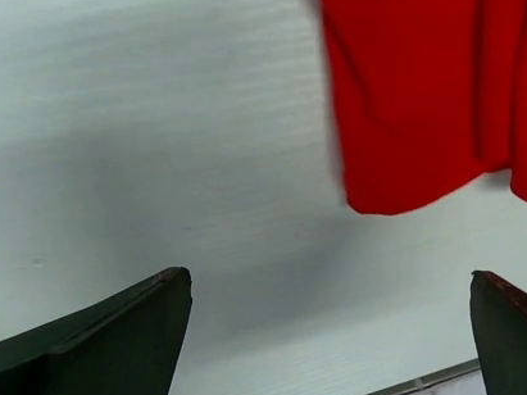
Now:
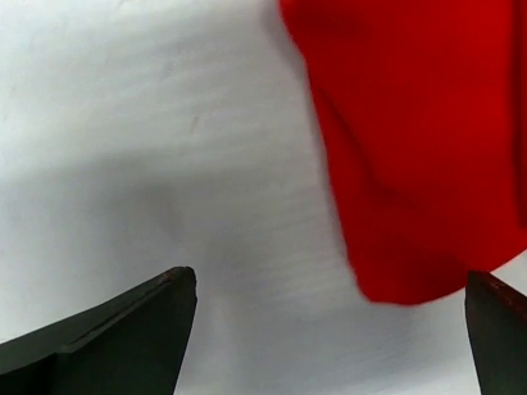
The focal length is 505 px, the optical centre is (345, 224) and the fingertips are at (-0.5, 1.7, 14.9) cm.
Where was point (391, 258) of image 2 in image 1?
[379, 177]
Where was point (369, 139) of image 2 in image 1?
[370, 79]
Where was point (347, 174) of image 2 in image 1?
[350, 107]
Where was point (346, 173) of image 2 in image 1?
[350, 106]
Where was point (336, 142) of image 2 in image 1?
[344, 81]
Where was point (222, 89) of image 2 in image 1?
[252, 33]
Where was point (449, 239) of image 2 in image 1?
[423, 164]
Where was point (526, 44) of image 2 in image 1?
[486, 12]
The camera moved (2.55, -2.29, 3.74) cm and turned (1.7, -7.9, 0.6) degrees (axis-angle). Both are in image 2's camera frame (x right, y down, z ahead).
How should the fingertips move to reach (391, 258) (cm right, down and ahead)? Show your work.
Match in image 1: (379, 177)
Lens distortion: small
With the camera's turn undone = (379, 177) rotated by (-1.7, 7.9, -0.6) degrees = (449, 191)
Parallax in y = 191 - 258 = -67 px
Pixels from centre = 191 - 224 = -33 px
Depth = (focal length × move down - pixels from centre × move ahead) / parallax = (505 × (-2.29) - (-33) × 3.74) / (-67) = (-1156.45 - (-123.42)) / (-67) = -1033.03 / (-67) = 15.4 cm
Right of the camera = (x - centre x) × depth / focal length = (391 - 345) × 15.4 / 505 = 1.4 cm
Down from the camera = (y - centre y) × depth / focal length = (258 - 224) × 15.4 / 505 = 1.0 cm
Offset = (right, down, depth) - fingertips = (1.4, 1.0, 15.4) - (-0.5, 1.7, 14.9) = (1.9, -0.7, 0.5) cm
If I closed now, would that point be between the fingertips? maybe
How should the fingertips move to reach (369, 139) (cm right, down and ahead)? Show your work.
Match in image 1: (370, 79)
Lens distortion: small
With the camera's turn undone = (370, 79) rotated by (-1.7, 7.9, -0.6) degrees = (439, 92)
Parallax in x = 439 - 369 = 70 px
Pixels from centre = 439 - 345 = 94 px
Depth = (focal length × move right - pixels from centre × move ahead) / parallax = (505 × 2.55 - 94 × 3.74) / 70 = (1287.75 - 351.56) / 70 = 936.19 / 70 = 13.4 cm
Right of the camera = (x - centre x) × depth / focal length = (369 - 345) × 13.4 / 505 = 0.6 cm
Down from the camera = (y - centre y) × depth / focal length = (139 - 224) × 13.4 / 505 = -2.3 cm
Offset = (right, down, depth) - fingertips = (0.6, -2.3, 13.4) - (-0.5, 1.7, 14.9) = (1.1, -4.0, -1.5) cm
If I closed now, would that point be between the fingertips? no
